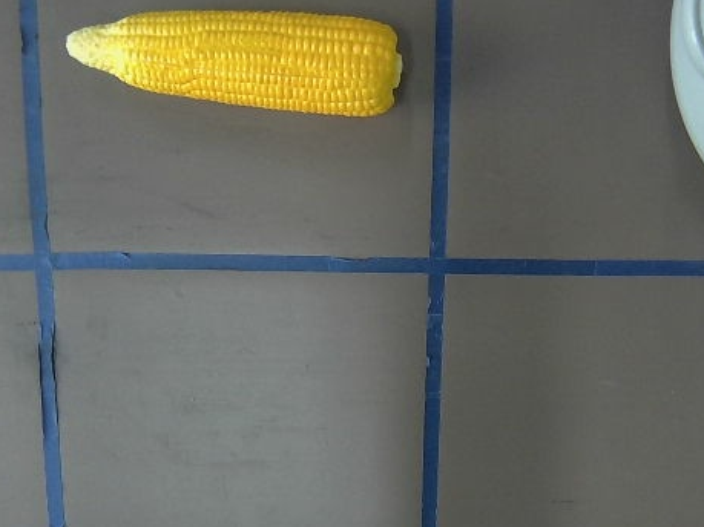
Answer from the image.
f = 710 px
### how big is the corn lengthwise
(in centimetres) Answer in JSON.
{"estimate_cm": 18.5}

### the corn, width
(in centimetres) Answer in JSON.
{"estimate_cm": 4.9}

